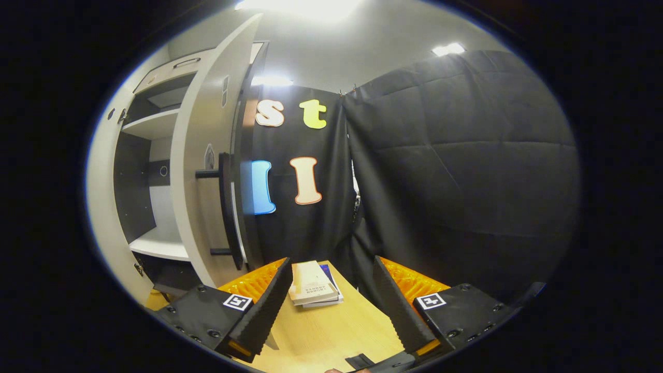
how far away is point (349, 264) from the camera in this shot
Options: 52.2 cm | 25.8 cm | 105.6 cm | 213.6 cm
105.6 cm
What's the distance to point (338, 209) from the camera position?
Options: 17.2 cm | 31.4 cm | 104.6 cm | 57.3 cm
104.6 cm
How far into the scene is point (474, 173), counting from the camera?
Options: 42.0 cm | 21.3 cm | 29.9 cm | 58.9 cm
42.0 cm
how far between point (414, 94) and point (349, 264)
Options: 124.3 cm | 564.6 cm | 265.0 cm | 58.3 cm
124.3 cm
Where along the depth axis is point (324, 145), counting from the camera?
Options: 56.8 cm | 104.4 cm
104.4 cm
Depth reading at point (325, 249)?
Options: 269.6 cm | 165.1 cm | 101.1 cm
101.1 cm
How far into the scene is point (414, 94), counting from the camera?
Options: 57.5 cm | 26.8 cm | 39.2 cm
57.5 cm
